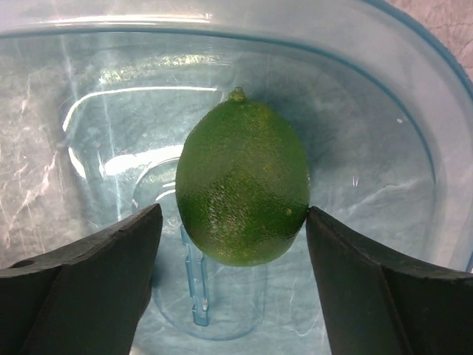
Operator: How far laterally do the gripper fingers have to travel to be aligned with the green fruit?
Robot: 0.005 metres right.
